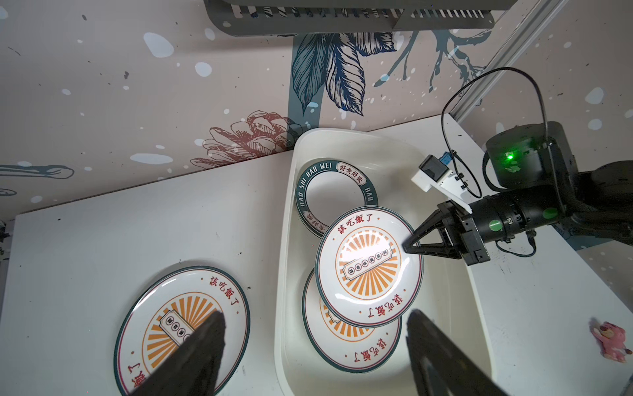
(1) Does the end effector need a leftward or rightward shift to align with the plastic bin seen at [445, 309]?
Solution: Right.
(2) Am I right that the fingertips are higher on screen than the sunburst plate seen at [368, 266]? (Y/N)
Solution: N.
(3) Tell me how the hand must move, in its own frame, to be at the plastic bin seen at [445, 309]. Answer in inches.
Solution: 9.6 inches right; 10.7 inches down; 8.3 inches forward.
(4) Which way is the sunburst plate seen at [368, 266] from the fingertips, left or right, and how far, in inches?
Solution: 3.6 inches right.
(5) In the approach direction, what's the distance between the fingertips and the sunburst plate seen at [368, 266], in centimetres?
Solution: 21.6 centimetres.
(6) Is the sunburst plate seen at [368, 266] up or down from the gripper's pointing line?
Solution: Down.
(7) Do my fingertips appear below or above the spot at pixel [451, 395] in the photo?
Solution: Above.
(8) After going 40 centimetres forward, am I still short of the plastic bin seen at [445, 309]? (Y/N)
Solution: N.
